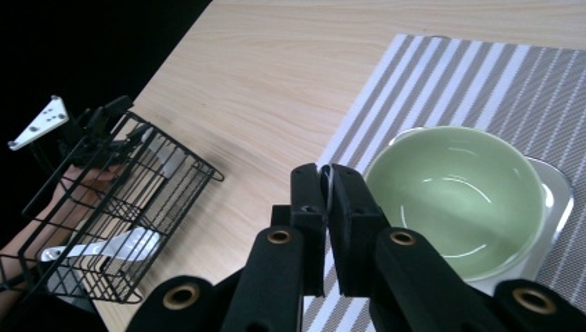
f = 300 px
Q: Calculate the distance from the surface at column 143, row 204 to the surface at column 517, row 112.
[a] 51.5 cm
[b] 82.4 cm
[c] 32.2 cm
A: a
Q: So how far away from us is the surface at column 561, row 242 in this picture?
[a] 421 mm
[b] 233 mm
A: b
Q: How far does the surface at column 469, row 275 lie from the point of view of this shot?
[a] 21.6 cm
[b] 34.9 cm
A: a
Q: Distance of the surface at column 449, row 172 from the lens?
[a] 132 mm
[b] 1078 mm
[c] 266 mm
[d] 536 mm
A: c
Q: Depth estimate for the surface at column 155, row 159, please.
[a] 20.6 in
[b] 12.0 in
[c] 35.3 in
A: a
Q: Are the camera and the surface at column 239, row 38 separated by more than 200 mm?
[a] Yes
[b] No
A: a
